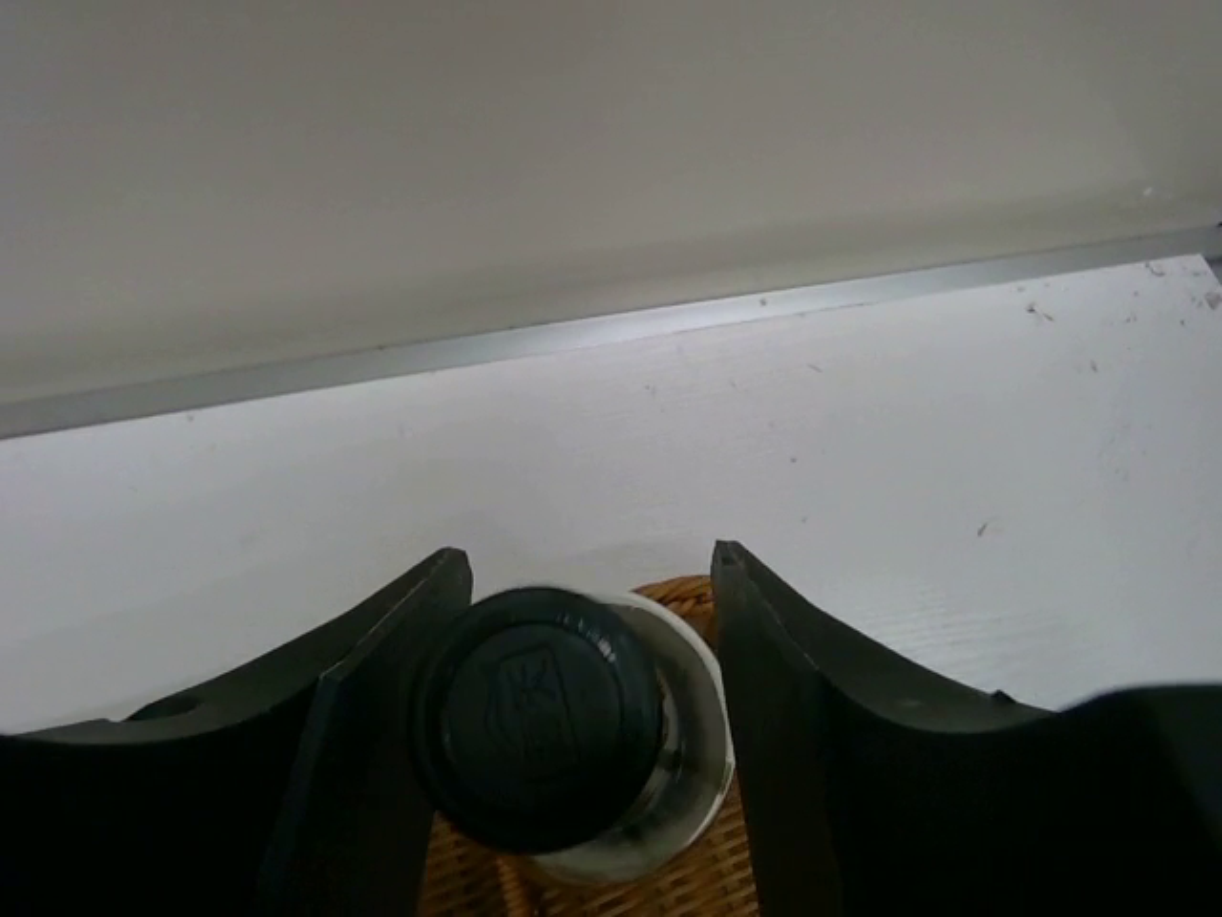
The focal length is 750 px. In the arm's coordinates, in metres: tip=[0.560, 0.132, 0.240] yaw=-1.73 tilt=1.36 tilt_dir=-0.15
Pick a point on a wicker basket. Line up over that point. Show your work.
Wicker basket: at (468, 879)
Going straight down, the gripper lands at: (628, 727)
Error right in the image ≈ -0.064 m
Error up in the image ≈ -0.059 m
Image right, in the arm's axes = (cos(yaw), sin(yaw)) = (cos(-1.73), sin(-1.73)) = (-0.159, -0.987)
Image up, in the arm's axes = (-sin(yaw), cos(yaw)) = (0.987, -0.159)
Move = error right · image right + error up · image up = -0.064 · (-0.159, -0.987) + (-0.059) · (0.987, -0.159) = (-0.048, 0.073) m
Target = tip + move = (0.560, 0.132) + (-0.048, 0.073) = (0.512, 0.205) m
Distance to move = √((-0.048)² + 0.073²) = 0.087 m
Lined up to begin with (within 0.02 m)? 0.087 ≥ 0.02, so no
